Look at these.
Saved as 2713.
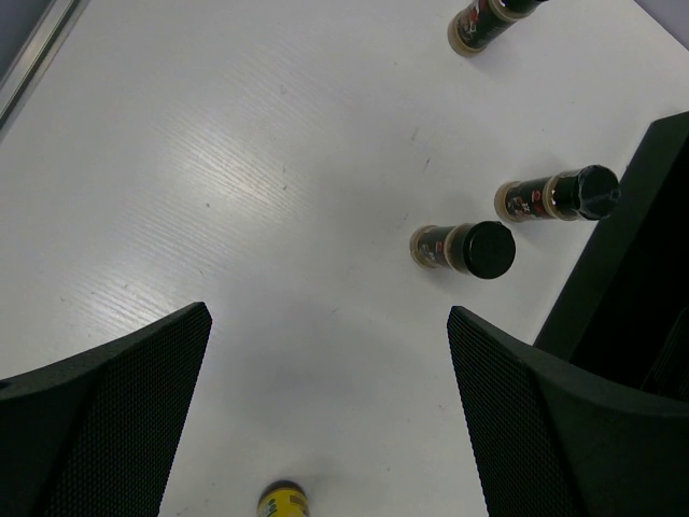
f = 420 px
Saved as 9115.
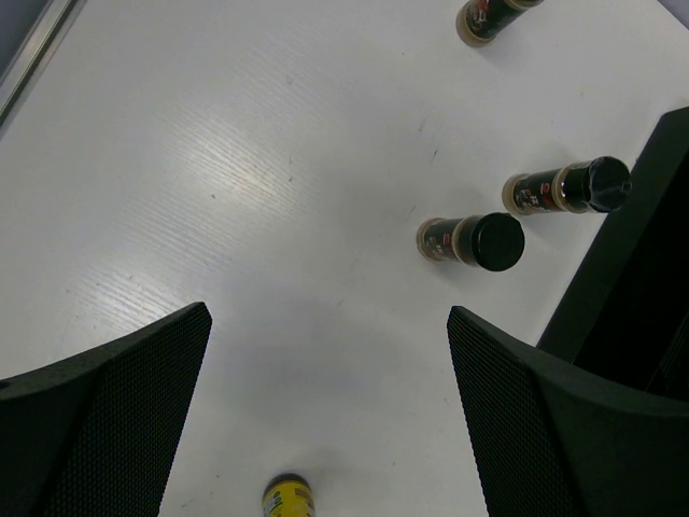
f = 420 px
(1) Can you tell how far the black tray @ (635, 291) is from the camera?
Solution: The black tray @ (635, 291) sits about 14.7 inches away.
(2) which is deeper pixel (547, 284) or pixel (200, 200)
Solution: pixel (547, 284)
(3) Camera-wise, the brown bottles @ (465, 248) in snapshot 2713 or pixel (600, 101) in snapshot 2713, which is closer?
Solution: The brown bottles @ (465, 248) in snapshot 2713 is nearer.
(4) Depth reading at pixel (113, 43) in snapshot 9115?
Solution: Pixel (113, 43) in snapshot 9115 sits about 12.5 inches away.
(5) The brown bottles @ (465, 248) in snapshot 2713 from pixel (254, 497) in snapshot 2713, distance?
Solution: ~11.1 inches
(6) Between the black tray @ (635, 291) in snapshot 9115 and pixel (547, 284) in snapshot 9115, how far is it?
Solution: approx 2.9 inches
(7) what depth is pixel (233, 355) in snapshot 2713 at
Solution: It's about 14.0 inches away.
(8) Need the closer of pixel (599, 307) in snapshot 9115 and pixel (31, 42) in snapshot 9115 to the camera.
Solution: It's pixel (31, 42) in snapshot 9115.
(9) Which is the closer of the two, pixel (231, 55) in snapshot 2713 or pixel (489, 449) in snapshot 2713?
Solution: Pixel (489, 449) in snapshot 2713 is in front.
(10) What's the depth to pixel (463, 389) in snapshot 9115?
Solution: Depth: 5.2 inches.
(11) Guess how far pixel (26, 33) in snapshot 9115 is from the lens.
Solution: 12.3 inches from the camera.
